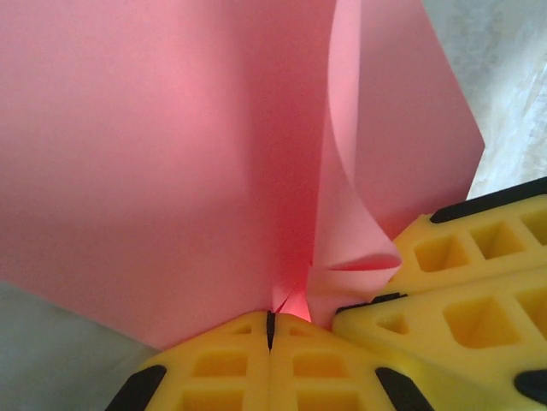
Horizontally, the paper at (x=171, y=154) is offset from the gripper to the left.
